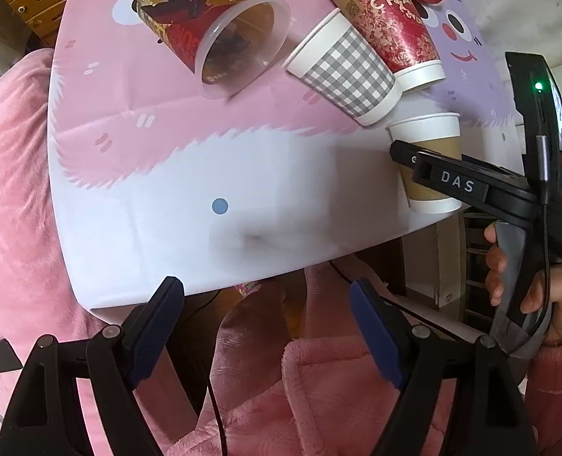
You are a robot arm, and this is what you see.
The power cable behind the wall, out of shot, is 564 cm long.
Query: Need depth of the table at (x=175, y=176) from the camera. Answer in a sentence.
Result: It's 20.1 centimetres away.
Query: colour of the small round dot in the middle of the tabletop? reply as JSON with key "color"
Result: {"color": "blue"}
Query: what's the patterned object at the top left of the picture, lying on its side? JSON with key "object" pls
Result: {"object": "cup"}
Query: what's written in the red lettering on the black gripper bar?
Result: The lettering on the black bar is white, not red, and it reads DAS.
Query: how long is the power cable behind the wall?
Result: The power cable behind the wall is 564 cm long.
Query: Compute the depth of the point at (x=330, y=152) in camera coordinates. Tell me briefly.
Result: About 22.8 centimetres from the camera.
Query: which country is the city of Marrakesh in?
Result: Marrakesh is in Morocco.
